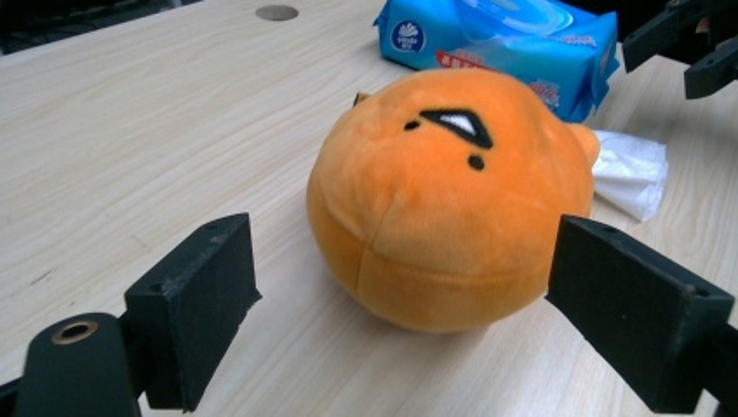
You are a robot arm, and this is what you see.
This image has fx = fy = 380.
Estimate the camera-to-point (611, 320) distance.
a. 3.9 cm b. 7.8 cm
b
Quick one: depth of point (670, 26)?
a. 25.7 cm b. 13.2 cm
a
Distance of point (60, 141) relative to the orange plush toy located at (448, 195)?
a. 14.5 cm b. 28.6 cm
b
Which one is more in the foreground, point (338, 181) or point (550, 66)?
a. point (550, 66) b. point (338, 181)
b
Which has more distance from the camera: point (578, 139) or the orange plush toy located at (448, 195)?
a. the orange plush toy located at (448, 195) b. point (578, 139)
b
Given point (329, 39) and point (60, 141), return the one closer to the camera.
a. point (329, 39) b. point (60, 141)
b
